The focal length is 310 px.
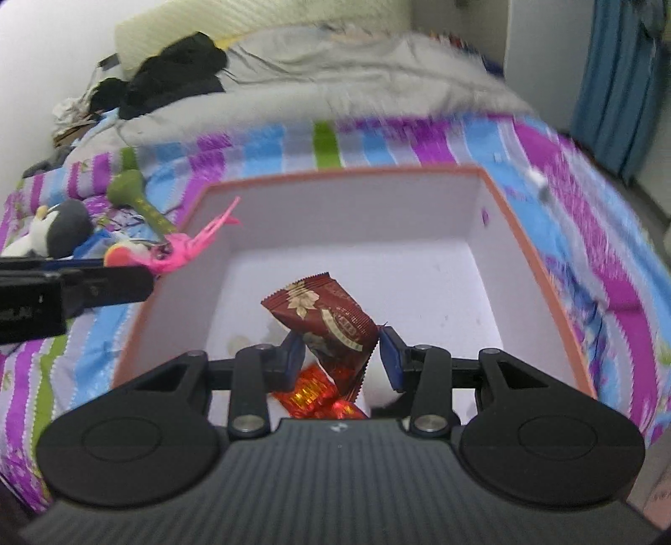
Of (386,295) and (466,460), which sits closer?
(466,460)

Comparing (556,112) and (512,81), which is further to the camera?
(556,112)

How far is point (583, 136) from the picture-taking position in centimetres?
156.0

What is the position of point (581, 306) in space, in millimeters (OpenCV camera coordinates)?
(299, 60, 299)

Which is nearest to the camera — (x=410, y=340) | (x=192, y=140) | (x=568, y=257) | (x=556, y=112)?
(x=410, y=340)

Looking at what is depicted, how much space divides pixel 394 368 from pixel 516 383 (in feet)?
0.140

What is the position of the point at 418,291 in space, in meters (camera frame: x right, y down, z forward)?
(0.091, 0.038, 0.358)

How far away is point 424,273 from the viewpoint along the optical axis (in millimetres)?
374

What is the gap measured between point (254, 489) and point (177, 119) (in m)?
0.782

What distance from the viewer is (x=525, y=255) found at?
24.3 cm

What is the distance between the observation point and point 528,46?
1.215 m

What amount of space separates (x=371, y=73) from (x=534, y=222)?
0.572 meters

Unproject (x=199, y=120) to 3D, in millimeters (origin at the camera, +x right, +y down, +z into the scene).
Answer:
(-318, -311, 599)

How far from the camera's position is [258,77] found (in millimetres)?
831

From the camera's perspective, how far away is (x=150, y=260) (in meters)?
0.142

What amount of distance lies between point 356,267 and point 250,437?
341 millimetres

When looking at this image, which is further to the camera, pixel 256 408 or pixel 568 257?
pixel 568 257

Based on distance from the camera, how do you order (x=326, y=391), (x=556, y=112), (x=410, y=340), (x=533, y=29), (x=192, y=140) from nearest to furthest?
(x=326, y=391)
(x=410, y=340)
(x=192, y=140)
(x=533, y=29)
(x=556, y=112)

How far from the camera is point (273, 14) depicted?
52.46 inches

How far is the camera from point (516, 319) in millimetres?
262

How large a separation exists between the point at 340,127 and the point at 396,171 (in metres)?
0.312

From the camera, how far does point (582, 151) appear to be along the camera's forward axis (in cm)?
162.1

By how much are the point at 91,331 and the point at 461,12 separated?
2.296 meters
